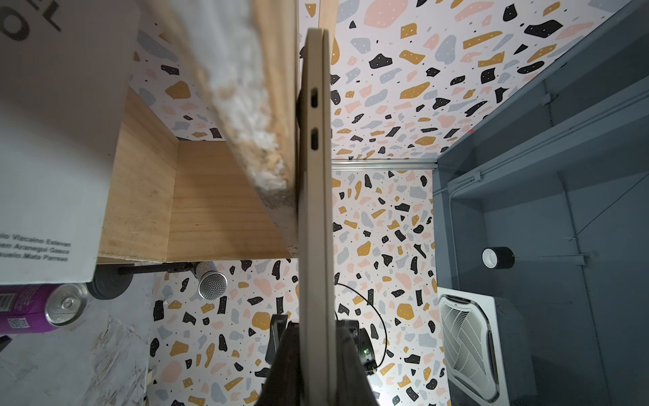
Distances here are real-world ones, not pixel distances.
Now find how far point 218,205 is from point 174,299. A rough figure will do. 514 mm
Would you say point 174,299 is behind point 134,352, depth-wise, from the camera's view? Yes
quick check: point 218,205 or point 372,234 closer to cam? Point 218,205
